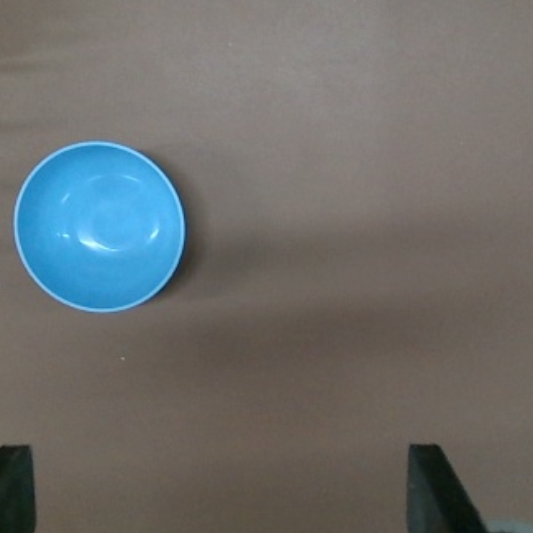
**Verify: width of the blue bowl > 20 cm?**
Nope

